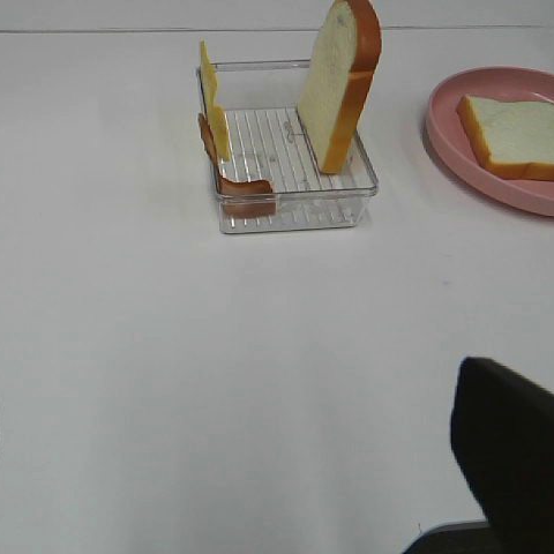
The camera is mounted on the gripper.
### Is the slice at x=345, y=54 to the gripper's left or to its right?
Right

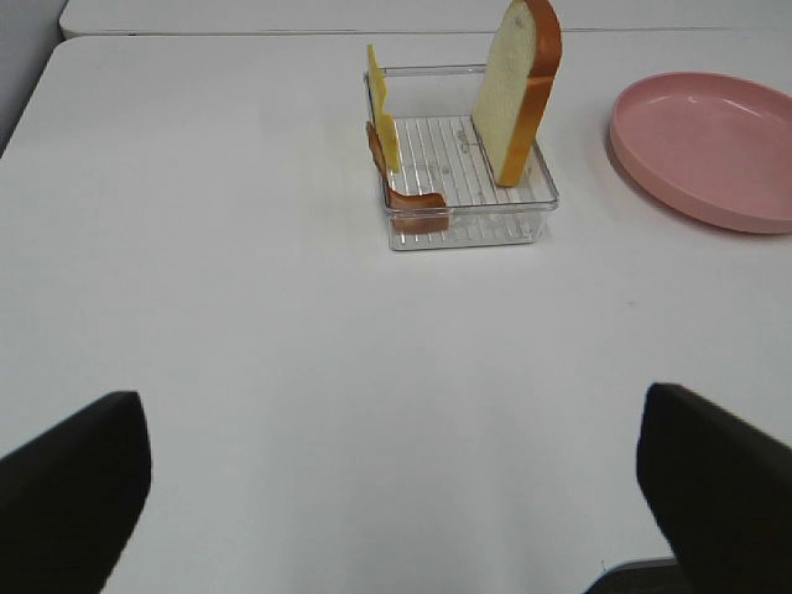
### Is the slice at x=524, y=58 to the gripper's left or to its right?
Right

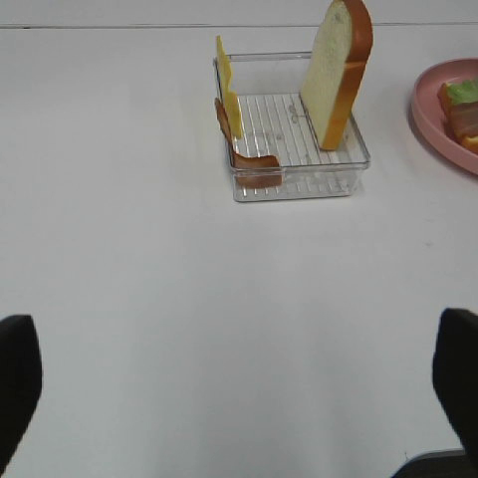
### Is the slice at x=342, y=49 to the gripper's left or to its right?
Right

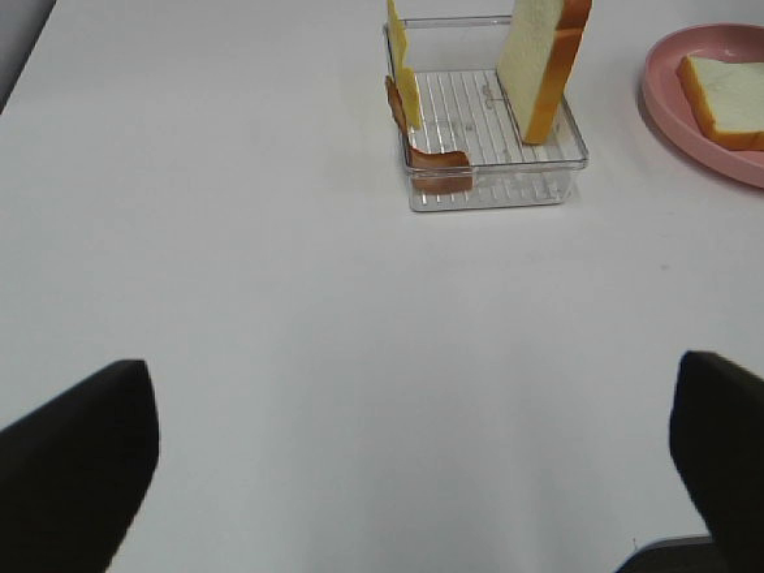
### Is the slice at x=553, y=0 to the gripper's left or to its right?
Right

